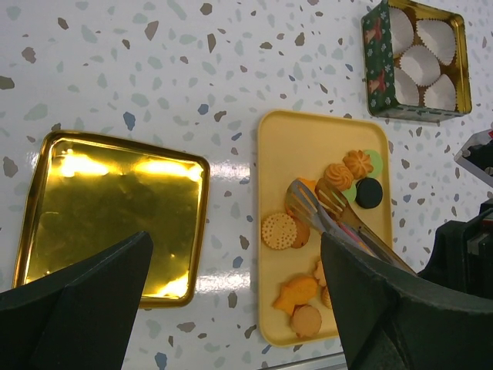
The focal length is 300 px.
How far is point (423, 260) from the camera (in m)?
0.491
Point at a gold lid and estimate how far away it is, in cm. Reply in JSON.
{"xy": [107, 208], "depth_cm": 32.4}
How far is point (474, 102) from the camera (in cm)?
57.4
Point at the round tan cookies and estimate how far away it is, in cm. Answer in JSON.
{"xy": [280, 230], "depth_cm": 37.9}
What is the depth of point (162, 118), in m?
0.356
